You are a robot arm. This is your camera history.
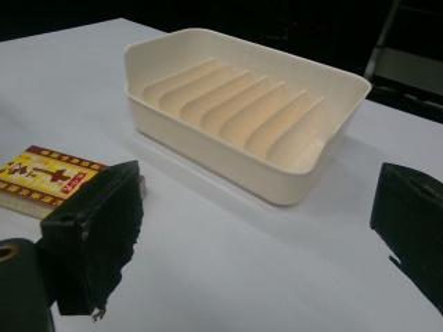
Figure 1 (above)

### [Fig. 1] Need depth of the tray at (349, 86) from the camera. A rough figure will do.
31 centimeters

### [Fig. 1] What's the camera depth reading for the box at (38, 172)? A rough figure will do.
26 centimeters

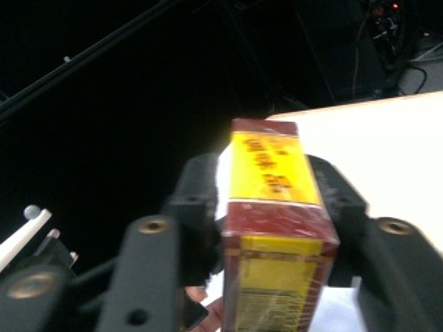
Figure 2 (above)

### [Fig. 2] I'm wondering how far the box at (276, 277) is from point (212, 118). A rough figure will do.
138 centimeters

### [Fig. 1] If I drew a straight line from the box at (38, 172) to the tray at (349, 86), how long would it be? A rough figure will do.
31 centimeters

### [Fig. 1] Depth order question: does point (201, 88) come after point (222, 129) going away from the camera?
yes

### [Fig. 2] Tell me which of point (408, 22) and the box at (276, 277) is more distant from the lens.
point (408, 22)

